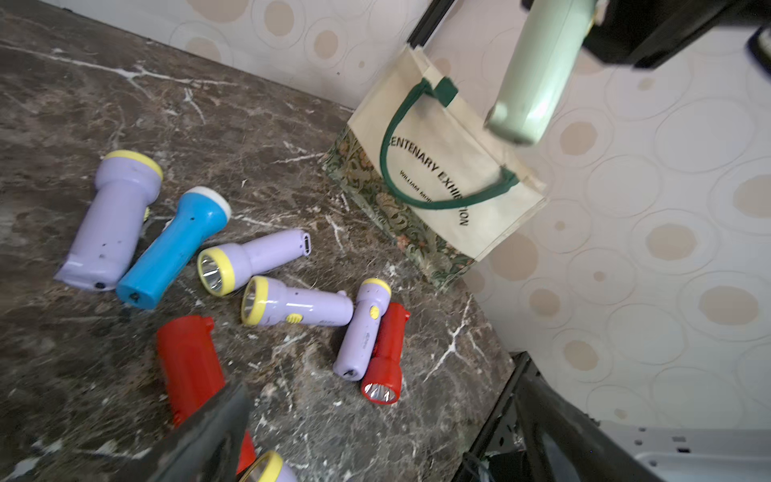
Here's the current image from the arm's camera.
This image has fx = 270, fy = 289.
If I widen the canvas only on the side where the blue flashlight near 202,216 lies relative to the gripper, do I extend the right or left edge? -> Left
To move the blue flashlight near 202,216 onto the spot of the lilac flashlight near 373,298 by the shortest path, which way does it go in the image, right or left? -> Right
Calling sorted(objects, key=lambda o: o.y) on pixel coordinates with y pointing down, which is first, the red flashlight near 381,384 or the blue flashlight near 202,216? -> The blue flashlight
